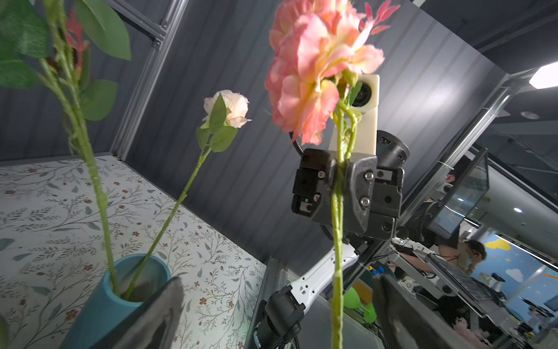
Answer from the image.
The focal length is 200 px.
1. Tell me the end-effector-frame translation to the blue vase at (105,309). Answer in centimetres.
It's 18.1cm left, 12.2cm down and 6.5cm forward in the gripper's frame.
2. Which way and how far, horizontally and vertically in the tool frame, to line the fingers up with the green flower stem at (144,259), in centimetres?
Move the gripper 17.5cm left and 12.0cm down.
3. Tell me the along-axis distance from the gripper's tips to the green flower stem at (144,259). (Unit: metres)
0.123m or so.
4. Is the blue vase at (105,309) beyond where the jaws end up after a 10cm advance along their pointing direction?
No
